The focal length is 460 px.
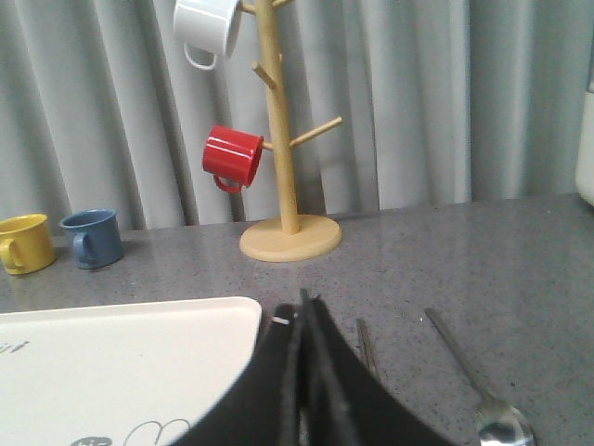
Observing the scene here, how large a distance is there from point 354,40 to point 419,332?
1.482ft

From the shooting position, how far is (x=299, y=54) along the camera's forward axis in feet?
2.272

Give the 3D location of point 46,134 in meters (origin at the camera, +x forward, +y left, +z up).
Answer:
(0.762, 0.409, 0.129)

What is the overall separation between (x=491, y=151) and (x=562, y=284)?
0.315 m

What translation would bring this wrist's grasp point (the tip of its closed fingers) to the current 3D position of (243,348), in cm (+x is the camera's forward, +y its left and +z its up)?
(31.2, 5.0, -9.6)

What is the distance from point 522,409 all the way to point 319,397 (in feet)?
1.048

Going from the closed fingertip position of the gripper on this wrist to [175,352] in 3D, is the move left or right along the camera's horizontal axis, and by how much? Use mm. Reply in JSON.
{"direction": "left", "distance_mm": 115}

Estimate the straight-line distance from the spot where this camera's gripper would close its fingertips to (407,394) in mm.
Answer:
275

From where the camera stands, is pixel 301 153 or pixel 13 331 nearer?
pixel 13 331

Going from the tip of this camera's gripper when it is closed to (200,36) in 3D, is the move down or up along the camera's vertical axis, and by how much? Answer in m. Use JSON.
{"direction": "up", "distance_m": 0.234}

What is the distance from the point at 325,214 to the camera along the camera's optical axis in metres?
0.763

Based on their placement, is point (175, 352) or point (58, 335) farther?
point (58, 335)

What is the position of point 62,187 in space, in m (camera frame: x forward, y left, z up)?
(0.794, 0.399, 0.043)

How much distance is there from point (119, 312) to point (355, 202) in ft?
1.343

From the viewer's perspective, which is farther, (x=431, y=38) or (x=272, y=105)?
(x=431, y=38)

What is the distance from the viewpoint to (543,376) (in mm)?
357

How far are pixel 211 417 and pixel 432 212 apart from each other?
2.242 feet

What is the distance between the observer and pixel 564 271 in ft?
1.642

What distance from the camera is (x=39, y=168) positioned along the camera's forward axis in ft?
2.560

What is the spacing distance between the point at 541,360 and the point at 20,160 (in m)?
0.788

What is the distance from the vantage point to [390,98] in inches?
27.10

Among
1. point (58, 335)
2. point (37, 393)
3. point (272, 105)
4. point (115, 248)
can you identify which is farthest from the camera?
point (115, 248)

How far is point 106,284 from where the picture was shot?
23.46 inches

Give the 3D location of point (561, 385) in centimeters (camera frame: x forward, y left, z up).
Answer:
(34.6, -20.0, -13.0)

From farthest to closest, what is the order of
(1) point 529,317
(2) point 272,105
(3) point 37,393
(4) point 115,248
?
(4) point 115,248, (2) point 272,105, (1) point 529,317, (3) point 37,393

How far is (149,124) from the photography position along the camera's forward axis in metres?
0.729

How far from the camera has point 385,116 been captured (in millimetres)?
702
